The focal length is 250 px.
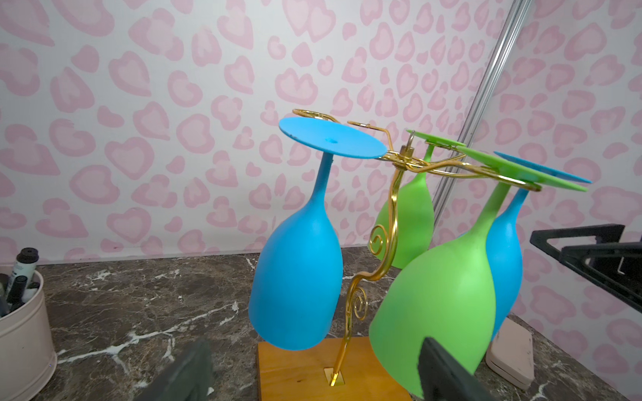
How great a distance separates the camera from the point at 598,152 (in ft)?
2.035

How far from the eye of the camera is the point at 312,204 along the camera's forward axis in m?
0.197

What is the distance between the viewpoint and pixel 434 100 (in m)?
0.761

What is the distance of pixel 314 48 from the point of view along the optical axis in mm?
551

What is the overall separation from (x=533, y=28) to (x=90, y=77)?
3.422ft

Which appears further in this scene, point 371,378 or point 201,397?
point 371,378

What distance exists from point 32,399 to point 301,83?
0.605 m

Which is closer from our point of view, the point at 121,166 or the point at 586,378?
the point at 121,166

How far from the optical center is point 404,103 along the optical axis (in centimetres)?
71.5

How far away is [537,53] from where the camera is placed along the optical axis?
72.4 cm

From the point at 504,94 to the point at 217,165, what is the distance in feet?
2.750

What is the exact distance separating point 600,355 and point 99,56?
1146mm

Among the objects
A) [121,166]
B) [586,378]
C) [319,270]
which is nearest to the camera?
[319,270]

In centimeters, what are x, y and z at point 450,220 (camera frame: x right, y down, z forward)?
(45.3, 6.9, 90.8)

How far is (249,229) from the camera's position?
24.75 inches

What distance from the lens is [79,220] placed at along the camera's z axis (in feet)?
1.497

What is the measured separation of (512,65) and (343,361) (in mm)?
887

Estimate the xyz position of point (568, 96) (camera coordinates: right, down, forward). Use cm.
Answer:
(62.1, -24.4, 67.0)

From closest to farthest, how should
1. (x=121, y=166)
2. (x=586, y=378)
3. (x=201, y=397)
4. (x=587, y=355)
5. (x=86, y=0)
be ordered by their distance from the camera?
(x=201, y=397) → (x=86, y=0) → (x=121, y=166) → (x=586, y=378) → (x=587, y=355)

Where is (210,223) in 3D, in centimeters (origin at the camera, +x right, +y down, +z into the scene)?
(-25.6, 5.1, 57.5)

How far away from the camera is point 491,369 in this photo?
477 mm

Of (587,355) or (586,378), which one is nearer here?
(586,378)

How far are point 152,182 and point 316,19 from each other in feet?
1.490
